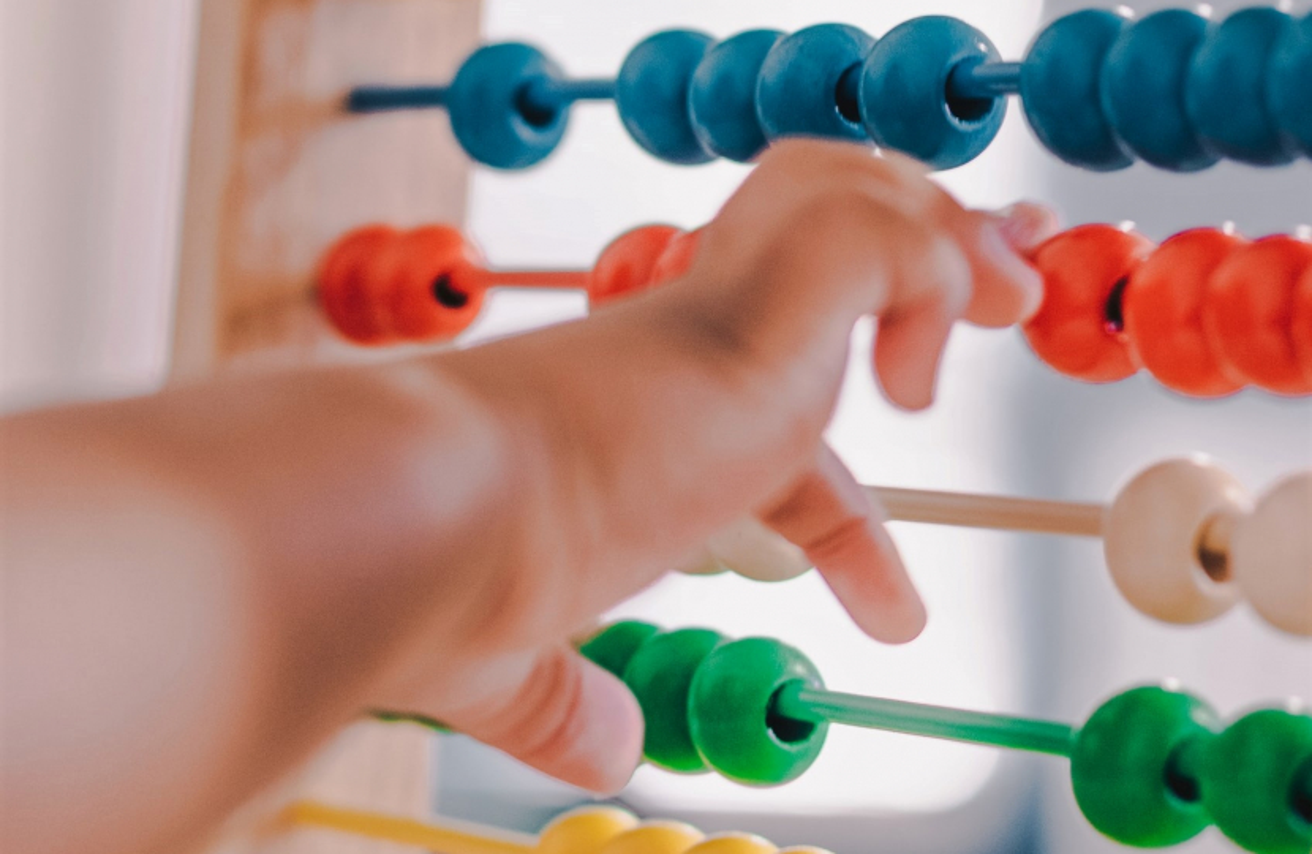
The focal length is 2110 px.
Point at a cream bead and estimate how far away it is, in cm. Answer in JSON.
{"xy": [1172, 540], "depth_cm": 24.8}
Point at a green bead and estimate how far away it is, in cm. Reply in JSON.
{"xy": [1143, 766], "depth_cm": 25.2}
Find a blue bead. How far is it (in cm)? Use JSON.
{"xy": [1156, 89], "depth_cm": 25.1}
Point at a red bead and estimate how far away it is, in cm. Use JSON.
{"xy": [1180, 312], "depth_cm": 25.9}
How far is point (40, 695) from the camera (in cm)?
15.8
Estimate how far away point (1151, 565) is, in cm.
24.9
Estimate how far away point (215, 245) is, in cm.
33.7
